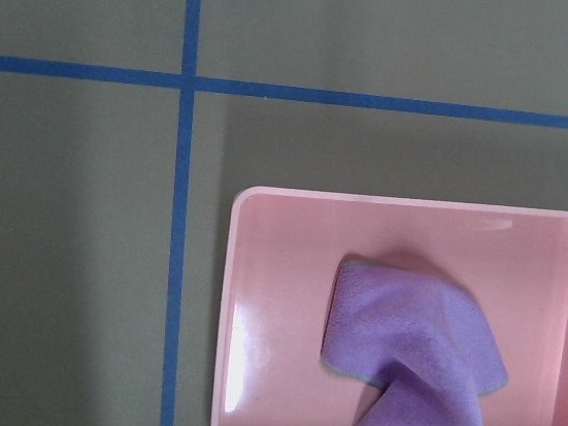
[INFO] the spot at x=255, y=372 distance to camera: 0.376 metres
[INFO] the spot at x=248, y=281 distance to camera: 0.365 metres
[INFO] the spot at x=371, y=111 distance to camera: 0.367 metres
